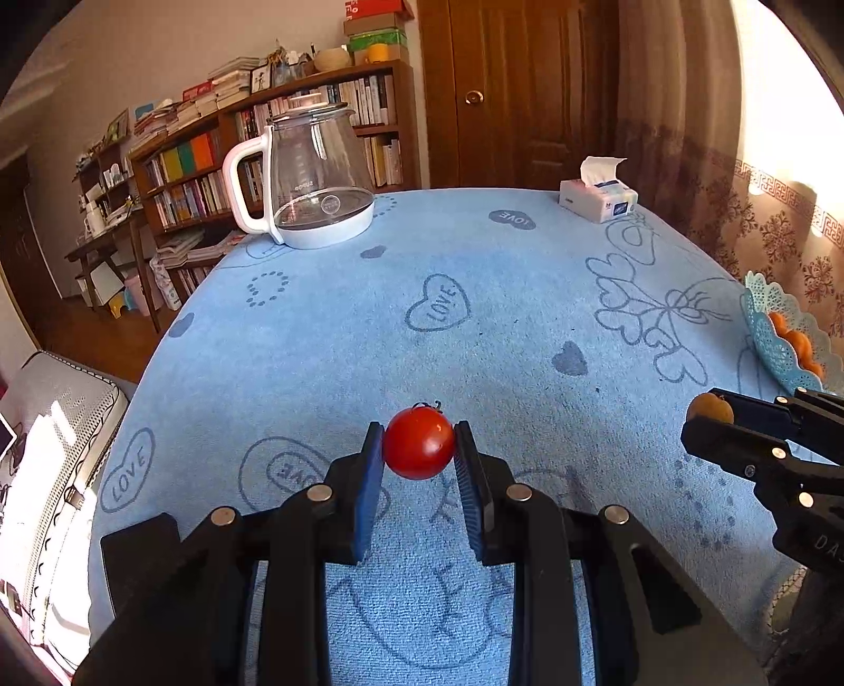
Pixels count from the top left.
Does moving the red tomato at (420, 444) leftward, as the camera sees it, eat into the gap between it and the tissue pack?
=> no
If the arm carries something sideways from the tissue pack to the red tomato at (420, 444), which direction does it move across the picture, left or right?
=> left
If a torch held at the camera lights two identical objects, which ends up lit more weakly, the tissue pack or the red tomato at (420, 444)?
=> the tissue pack
